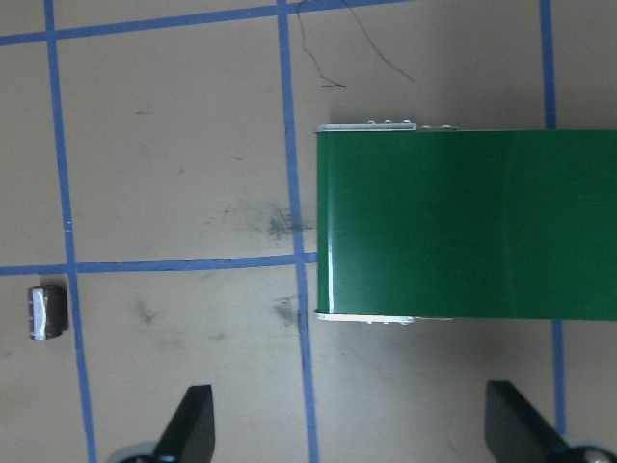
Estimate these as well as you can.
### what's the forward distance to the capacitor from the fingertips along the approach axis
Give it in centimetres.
28.7 cm

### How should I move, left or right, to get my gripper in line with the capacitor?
Left

